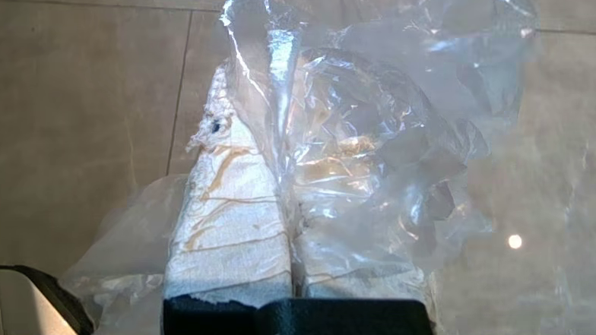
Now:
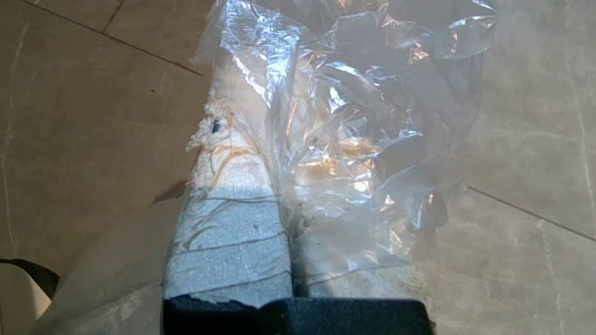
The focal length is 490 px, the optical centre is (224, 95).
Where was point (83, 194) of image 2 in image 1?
out of view
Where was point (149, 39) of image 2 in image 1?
out of view
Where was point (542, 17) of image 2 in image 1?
out of view
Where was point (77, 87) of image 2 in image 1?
out of view
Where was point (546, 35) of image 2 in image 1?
out of view
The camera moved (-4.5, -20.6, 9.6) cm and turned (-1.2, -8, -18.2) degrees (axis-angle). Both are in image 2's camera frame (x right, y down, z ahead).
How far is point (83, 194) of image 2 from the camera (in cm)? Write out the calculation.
In image 1: out of view, so can't triangulate
Depth by eye ≈ 73.2 cm
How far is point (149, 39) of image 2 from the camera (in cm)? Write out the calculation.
In image 1: out of view, so can't triangulate
Depth by eye ≈ 83.3 cm
